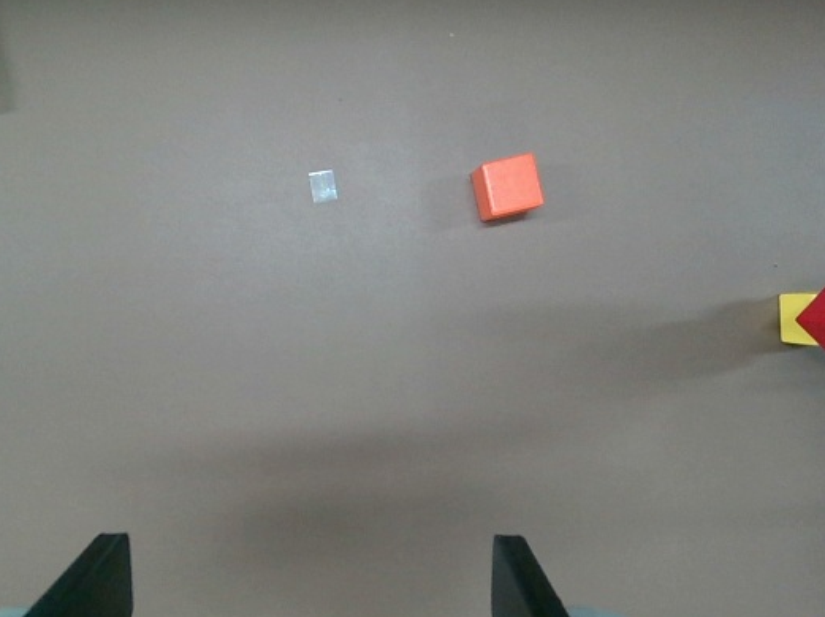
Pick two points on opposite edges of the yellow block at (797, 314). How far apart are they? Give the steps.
Real size: about 5.1 cm
Endpoints: (797, 293), (799, 343)
Size in pixels = sqrt((799 - 797)^2 + (343 - 293)^2) = 50 px
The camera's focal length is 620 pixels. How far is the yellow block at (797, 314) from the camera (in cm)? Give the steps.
Distance from the camera = focal length * real size / size in pixels = 620 * 5.1 / 50 = 63.2 cm
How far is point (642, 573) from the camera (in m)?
0.629
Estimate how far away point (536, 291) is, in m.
0.616
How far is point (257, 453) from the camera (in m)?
0.619
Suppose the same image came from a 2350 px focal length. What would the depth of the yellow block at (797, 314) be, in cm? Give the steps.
Distance from the camera = focal length * real size / size in pixels = 2350 * 5.1 / 50 = 239.7 cm
